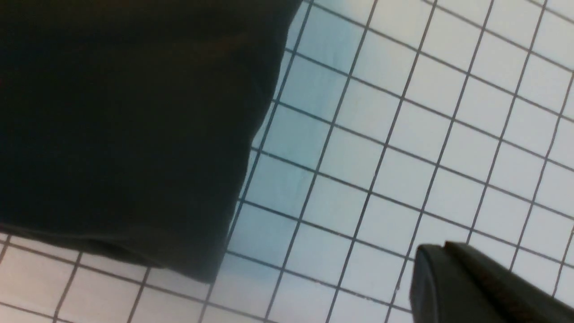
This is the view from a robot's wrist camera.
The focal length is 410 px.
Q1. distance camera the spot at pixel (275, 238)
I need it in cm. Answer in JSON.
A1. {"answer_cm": 31.6}

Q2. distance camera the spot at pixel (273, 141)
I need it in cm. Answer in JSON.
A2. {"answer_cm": 31.4}

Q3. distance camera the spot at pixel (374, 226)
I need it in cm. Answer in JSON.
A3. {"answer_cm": 33.0}

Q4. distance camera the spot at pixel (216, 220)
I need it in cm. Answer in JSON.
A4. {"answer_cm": 27.3}

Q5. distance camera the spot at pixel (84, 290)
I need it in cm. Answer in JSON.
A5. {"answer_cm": 29.3}

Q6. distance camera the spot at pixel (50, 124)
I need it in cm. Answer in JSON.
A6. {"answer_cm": 25.5}

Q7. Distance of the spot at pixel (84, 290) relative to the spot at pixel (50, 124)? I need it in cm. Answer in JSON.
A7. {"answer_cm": 12.1}

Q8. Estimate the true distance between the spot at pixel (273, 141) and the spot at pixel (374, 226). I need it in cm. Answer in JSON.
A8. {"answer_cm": 10.7}

